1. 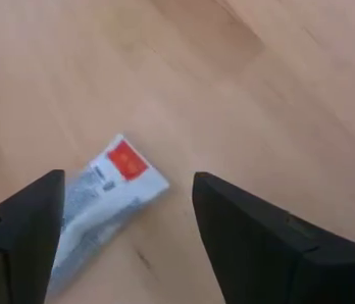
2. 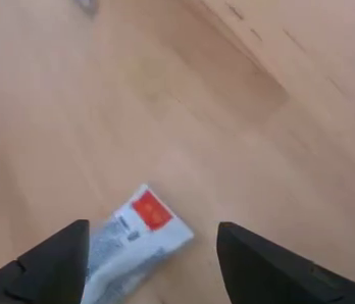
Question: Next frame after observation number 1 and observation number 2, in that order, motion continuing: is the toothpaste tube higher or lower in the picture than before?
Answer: lower

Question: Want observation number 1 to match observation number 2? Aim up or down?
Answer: up

